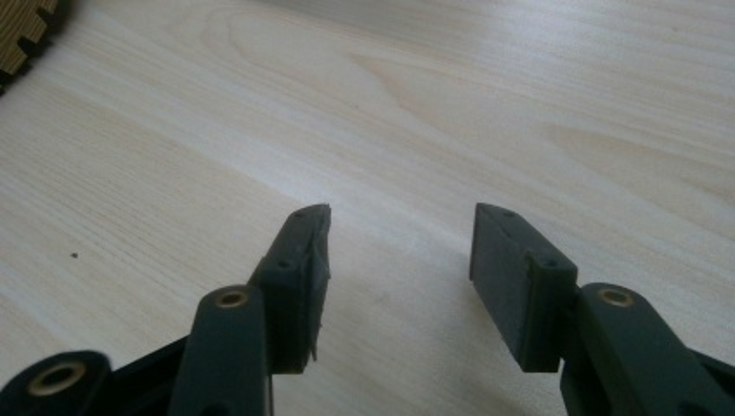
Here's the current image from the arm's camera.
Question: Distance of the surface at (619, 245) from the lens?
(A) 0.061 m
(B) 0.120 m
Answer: B

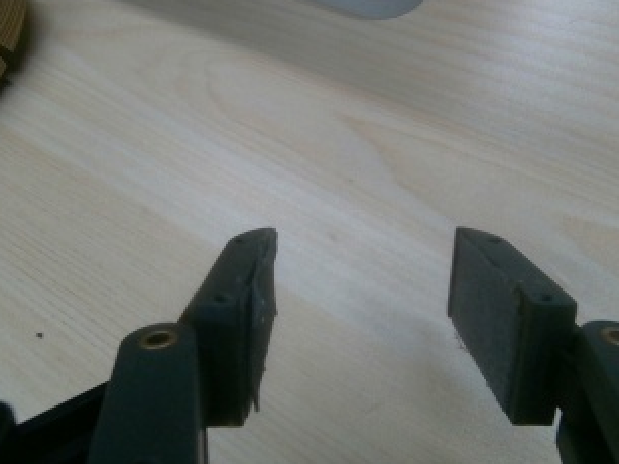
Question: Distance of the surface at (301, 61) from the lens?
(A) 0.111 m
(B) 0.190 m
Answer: B

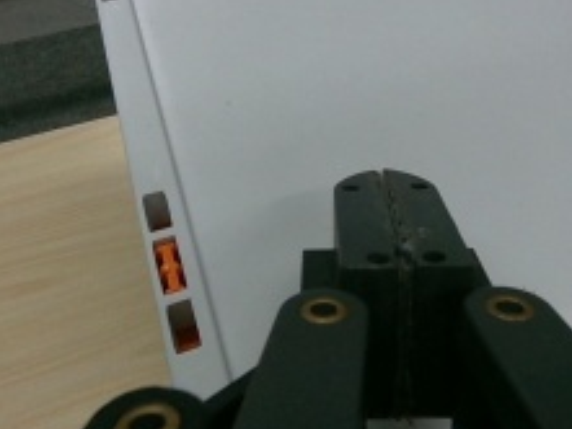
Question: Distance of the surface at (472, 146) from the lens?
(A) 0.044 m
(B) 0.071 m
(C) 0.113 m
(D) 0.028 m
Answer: C

